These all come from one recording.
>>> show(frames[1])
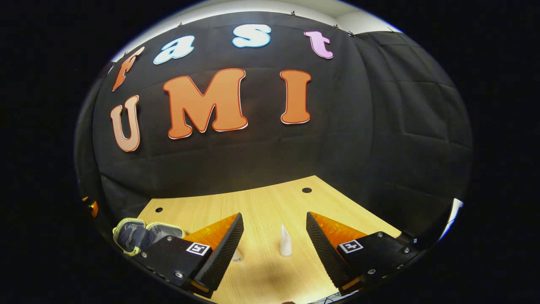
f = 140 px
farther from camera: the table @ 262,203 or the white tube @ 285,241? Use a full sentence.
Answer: Looking at the table @ 262,203 and the white tube @ 285,241, the one further back is the table.
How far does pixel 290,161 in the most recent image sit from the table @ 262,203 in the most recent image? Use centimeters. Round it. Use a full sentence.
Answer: The real-world distance between the table @ 262,203 in the most recent image and pixel 290,161 in the most recent image is approximately 29 cm.
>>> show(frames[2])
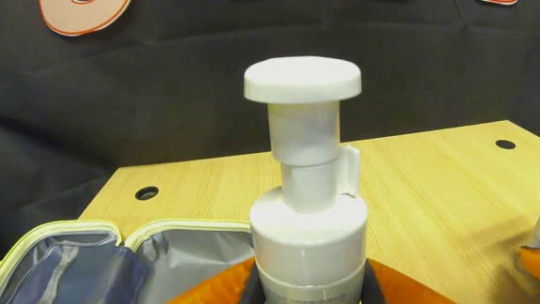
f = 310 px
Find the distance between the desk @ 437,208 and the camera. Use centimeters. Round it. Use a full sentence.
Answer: From the lens, the desk @ 437,208 is about 45 cm away.
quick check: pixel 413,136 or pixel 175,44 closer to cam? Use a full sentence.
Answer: Of the two, pixel 413,136 and pixel 175,44, the one nearest the camera is pixel 175,44.
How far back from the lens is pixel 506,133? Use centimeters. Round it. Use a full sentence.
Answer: Pixel 506,133 lies at roughly 66 cm from the camera.
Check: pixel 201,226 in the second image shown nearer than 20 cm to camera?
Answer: No.
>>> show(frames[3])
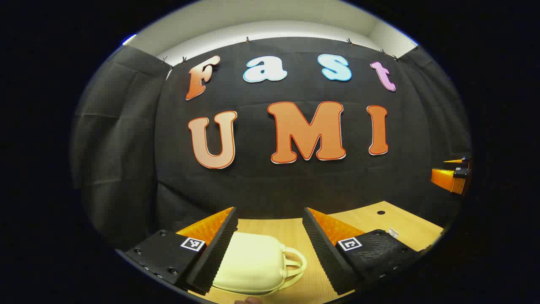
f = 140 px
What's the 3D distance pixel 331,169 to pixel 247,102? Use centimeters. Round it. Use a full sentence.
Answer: The vector from pixel 331,169 to pixel 247,102 has a length of 57 cm.
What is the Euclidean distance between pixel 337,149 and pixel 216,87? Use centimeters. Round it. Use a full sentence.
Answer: Between pixel 337,149 and pixel 216,87, the distance is 74 cm.
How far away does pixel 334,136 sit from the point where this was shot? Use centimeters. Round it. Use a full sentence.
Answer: Along the camera's viewing axis, pixel 334,136 is 61 cm out.
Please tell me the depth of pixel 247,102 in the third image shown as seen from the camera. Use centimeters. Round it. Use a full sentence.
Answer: The range from the camera to pixel 247,102 in the third image shown is 62 cm.
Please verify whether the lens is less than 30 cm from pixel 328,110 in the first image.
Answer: No.
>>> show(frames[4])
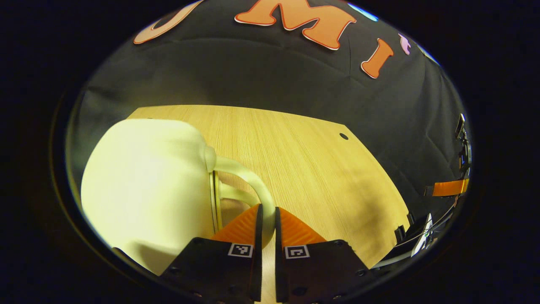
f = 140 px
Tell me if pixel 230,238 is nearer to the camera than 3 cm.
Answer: No.
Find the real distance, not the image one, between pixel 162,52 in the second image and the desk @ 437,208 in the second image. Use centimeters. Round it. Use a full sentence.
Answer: The 3D distance between pixel 162,52 in the second image and the desk @ 437,208 in the second image comes to 62 cm.
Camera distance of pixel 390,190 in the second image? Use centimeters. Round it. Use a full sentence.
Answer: The picture puts pixel 390,190 in the second image at a depth of 51 cm.
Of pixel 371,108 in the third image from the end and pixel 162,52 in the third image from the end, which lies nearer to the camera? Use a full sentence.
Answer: Looking at pixel 371,108 in the third image from the end and pixel 162,52 in the third image from the end, what sits nearer the lens is pixel 162,52 in the third image from the end.
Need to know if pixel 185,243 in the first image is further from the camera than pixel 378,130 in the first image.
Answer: No.
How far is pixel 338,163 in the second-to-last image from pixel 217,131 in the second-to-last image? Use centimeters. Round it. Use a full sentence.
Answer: Between pixel 338,163 in the second-to-last image and pixel 217,131 in the second-to-last image, the distance is 66 cm.
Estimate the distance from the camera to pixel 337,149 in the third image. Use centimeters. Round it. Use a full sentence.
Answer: The distance between the camera and pixel 337,149 in the third image comes out to 61 cm.
